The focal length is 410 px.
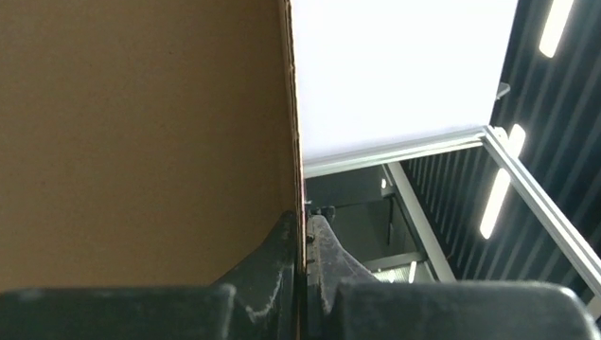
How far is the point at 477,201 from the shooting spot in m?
3.67

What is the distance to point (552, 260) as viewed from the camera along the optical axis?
9.039ft

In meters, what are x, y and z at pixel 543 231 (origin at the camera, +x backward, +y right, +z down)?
(-2.781, 1.682, 0.424)

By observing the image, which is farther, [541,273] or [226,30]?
[541,273]

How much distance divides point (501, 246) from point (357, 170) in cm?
281.1

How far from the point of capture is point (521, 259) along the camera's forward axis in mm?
3130

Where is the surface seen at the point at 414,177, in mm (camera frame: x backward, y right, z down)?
(-4555, 1272, 84)

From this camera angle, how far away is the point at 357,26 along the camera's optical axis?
73.8cm

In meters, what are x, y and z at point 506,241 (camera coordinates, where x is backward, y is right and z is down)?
(-3.276, 1.675, 0.583)

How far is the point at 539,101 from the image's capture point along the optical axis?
8.359 feet

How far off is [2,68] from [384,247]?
494.5 cm

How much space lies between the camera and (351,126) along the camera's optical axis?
2.966 feet

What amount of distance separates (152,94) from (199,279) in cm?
6.6

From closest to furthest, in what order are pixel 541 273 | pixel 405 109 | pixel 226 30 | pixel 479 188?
pixel 226 30, pixel 405 109, pixel 541 273, pixel 479 188

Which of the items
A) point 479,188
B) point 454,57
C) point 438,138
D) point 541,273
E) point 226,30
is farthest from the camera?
point 479,188

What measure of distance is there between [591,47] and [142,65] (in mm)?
2531

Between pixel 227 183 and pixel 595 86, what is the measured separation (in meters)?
2.51

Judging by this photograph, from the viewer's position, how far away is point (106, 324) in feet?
0.10

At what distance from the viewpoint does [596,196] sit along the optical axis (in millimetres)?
2219

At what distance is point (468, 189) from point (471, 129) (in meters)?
3.02

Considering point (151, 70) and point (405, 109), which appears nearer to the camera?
point (151, 70)

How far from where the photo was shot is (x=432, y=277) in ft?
13.65
